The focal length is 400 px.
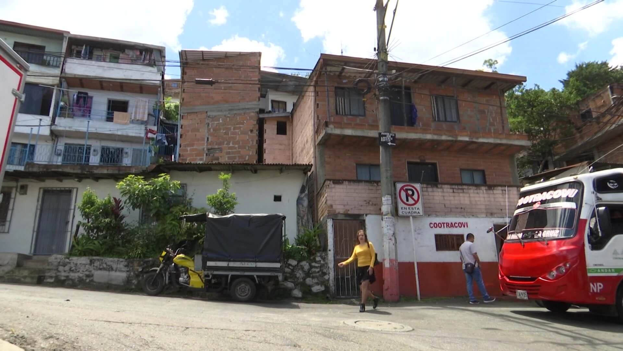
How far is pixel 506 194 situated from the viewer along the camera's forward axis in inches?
551

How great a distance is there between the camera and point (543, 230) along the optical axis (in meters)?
8.29

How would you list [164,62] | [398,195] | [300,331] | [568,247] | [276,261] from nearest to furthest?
[300,331] → [568,247] → [276,261] → [398,195] → [164,62]

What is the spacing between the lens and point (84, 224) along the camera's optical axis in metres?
12.7

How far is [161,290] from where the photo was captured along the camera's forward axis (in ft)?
34.1

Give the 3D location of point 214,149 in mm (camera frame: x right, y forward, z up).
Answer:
(-4776, 20031, 1276)

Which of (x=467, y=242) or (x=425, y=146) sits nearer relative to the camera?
(x=467, y=242)

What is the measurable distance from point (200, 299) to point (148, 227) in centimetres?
363

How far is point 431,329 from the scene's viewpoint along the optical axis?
6773mm

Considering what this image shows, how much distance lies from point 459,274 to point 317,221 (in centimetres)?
486

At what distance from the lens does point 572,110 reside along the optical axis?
900 inches

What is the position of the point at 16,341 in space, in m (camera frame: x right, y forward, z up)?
(-3.22, 4.41, -1.81)

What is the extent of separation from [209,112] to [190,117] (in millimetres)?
968

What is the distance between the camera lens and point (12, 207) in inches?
565

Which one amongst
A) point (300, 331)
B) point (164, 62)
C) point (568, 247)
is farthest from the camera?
point (164, 62)

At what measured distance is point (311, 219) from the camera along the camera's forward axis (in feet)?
47.8

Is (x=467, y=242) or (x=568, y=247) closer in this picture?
(x=568, y=247)

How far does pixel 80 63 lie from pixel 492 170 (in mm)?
21051

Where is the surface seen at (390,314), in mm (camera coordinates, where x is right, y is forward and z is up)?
(1652, 8430, -2882)

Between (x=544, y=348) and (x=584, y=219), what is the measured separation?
3.31m

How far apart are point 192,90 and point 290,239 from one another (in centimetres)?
1068

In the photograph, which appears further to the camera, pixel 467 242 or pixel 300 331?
pixel 467 242

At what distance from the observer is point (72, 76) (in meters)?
21.1
